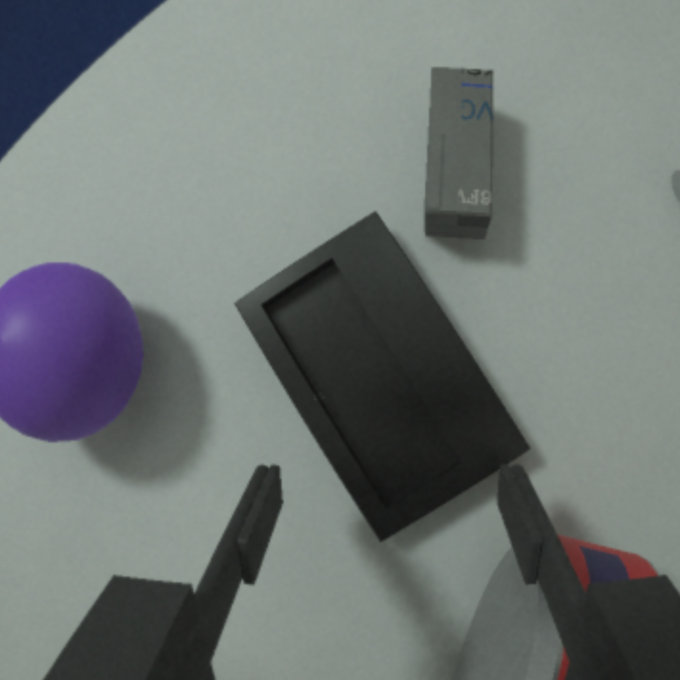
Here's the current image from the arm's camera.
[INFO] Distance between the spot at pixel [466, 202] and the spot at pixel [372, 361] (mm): 55
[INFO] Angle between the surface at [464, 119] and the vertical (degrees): 90
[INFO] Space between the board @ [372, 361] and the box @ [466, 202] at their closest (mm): 10
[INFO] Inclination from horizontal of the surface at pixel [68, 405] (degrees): 57
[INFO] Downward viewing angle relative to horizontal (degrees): 79
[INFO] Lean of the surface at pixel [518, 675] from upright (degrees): 1
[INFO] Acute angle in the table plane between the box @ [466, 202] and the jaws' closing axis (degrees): 86
